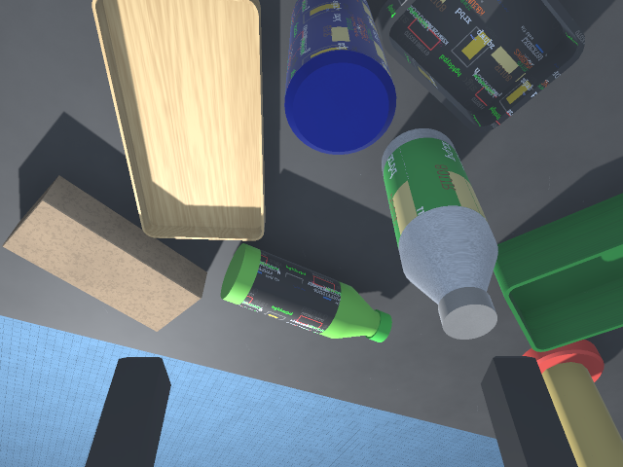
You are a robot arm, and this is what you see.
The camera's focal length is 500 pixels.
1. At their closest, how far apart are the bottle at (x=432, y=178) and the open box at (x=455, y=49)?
about 2.1 cm
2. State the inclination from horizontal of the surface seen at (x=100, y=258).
about 0°
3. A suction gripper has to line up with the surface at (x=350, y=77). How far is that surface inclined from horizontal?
about 0°
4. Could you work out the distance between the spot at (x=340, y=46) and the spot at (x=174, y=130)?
about 20.2 cm
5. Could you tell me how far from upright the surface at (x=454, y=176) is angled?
about 0°
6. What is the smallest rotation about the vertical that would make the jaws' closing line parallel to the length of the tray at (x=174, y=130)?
about 88°
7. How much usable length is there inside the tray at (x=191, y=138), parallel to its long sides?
about 19.6 cm
